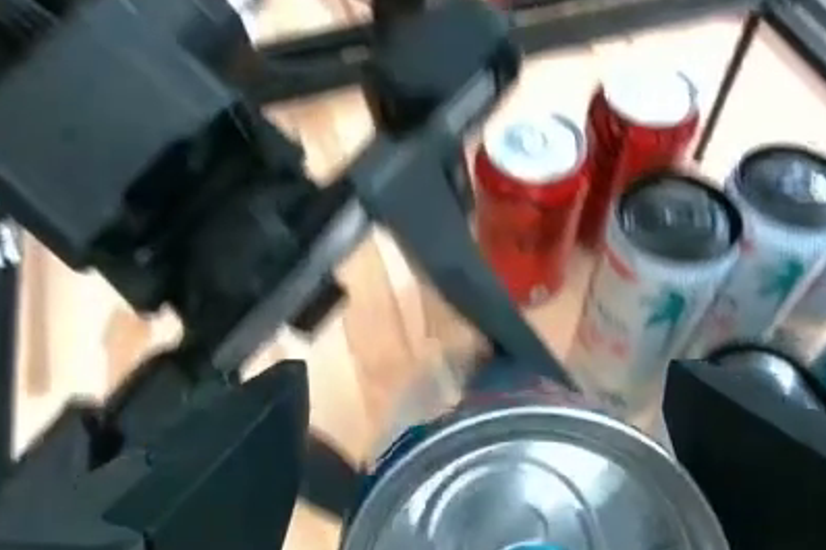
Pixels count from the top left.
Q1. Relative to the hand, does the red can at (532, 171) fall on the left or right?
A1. Right.

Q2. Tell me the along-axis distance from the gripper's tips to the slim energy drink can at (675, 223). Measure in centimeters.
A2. 18.5 centimeters.

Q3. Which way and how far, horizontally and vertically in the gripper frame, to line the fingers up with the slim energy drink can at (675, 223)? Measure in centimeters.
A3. 9.2 centimeters to the right; 2.2 centimeters down.

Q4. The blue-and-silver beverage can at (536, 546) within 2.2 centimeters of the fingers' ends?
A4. No.

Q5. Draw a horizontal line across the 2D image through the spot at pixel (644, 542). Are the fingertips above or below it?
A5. Above.

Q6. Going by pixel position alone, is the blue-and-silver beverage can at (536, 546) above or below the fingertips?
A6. Below.

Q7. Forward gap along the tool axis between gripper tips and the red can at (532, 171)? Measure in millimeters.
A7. 253 millimeters.

